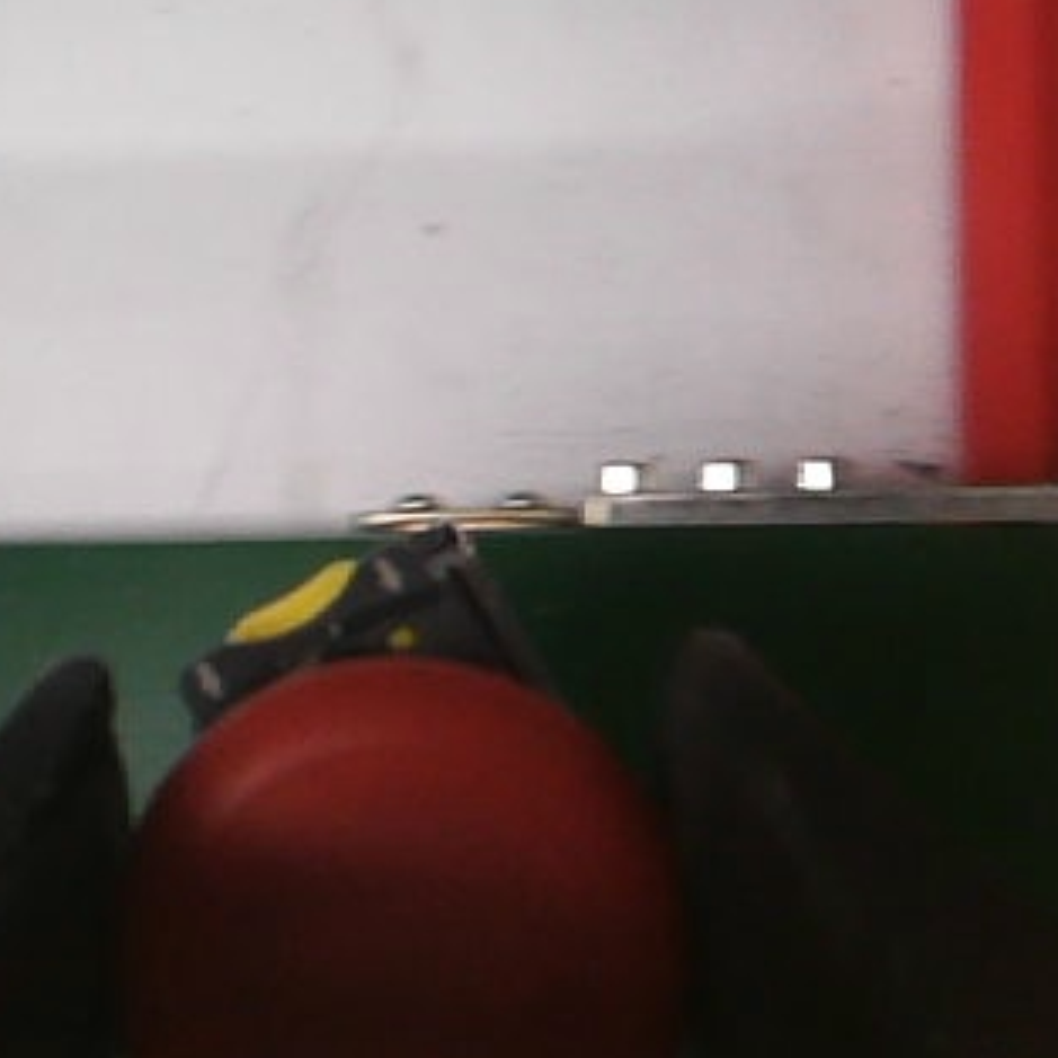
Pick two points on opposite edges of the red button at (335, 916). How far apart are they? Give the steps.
Real size: about 3.3 cm
Endpoints: (130, 916), (674, 916)
Size in pixels = 674 - 130 = 544 px
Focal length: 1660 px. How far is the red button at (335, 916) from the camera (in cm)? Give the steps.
Depth = focal length * real size / size in pixels = 1660 * 3.3 / 544 = 10.1 cm
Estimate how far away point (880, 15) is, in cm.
31.3
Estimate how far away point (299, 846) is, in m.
0.099
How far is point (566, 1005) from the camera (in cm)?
9.7
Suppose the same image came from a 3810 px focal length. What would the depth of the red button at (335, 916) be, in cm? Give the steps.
Depth = focal length * real size / size in pixels = 3810 * 3.3 / 544 = 23.1 cm
